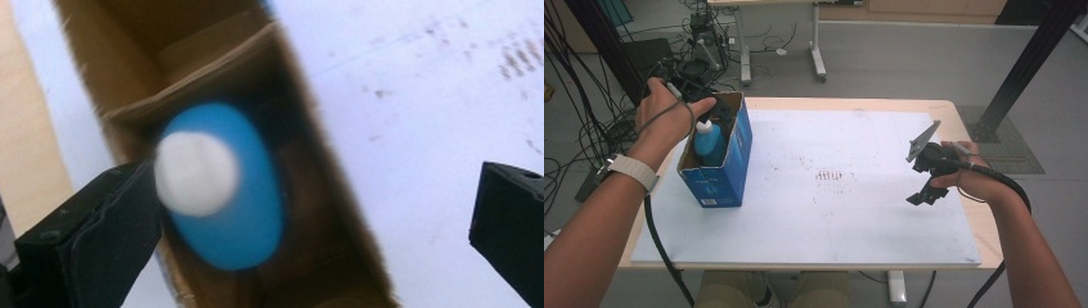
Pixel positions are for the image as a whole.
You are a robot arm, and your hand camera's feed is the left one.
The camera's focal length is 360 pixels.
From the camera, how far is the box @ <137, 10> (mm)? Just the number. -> 269
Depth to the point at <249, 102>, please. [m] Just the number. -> 0.286
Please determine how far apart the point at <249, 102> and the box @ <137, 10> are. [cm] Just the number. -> 10.9
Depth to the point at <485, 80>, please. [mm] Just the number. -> 320
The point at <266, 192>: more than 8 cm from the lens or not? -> Yes
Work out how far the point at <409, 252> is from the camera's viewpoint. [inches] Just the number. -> 12.5
